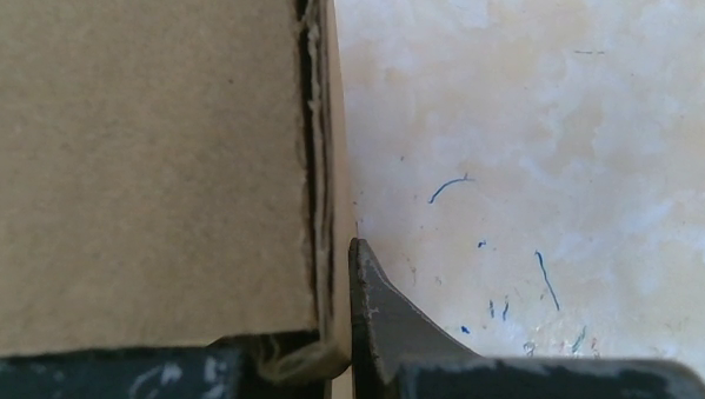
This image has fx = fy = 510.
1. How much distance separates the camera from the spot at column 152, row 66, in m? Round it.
It's about 0.06 meters away.
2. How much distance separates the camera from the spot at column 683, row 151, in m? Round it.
It's about 0.20 meters away.
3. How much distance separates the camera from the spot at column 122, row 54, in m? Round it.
It's about 0.06 meters away.
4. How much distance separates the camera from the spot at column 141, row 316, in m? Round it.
It's about 0.05 meters away.
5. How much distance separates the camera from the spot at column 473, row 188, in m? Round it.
It's about 0.22 meters away.
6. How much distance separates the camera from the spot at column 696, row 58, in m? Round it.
It's about 0.21 meters away.
